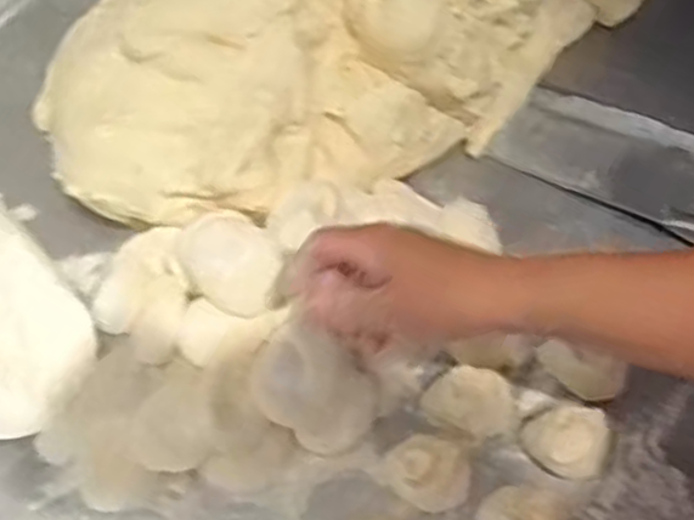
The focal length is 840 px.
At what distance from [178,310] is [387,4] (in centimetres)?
25.6

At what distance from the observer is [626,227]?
25.18 inches

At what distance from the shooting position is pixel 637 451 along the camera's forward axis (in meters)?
0.561

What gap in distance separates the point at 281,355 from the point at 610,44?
41.5 cm

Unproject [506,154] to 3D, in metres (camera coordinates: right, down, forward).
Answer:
(0.127, -0.084, 0.667)

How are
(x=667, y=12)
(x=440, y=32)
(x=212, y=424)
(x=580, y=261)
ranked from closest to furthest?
(x=580, y=261) → (x=212, y=424) → (x=440, y=32) → (x=667, y=12)

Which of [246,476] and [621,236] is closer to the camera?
[246,476]

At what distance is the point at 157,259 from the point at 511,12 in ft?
1.031

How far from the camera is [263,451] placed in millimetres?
565

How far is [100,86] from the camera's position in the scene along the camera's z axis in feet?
1.989

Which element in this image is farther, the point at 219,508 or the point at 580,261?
the point at 219,508

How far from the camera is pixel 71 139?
0.613m

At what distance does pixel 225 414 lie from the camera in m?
0.529

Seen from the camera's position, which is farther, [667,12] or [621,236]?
[667,12]

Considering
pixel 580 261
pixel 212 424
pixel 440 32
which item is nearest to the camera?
pixel 580 261

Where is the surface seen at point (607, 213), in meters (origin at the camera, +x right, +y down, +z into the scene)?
(0.202, -0.036, 0.644)

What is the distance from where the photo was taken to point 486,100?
63.2 cm

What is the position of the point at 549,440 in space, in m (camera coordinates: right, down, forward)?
(0.131, 0.116, 0.533)

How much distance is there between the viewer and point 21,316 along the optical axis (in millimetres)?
579

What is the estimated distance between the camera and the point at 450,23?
23.16 inches

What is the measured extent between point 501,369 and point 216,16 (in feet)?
1.037

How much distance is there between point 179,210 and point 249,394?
0.149 meters

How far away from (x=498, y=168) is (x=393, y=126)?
4.18 inches
